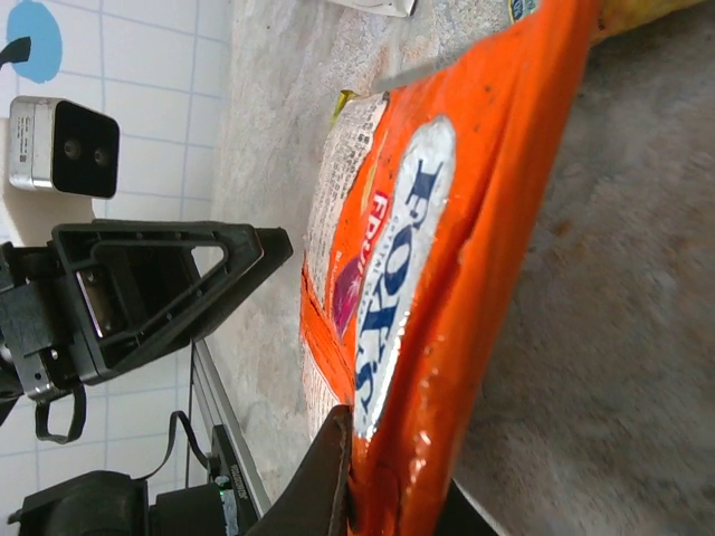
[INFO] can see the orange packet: Yes
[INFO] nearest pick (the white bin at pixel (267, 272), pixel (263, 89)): Not in frame
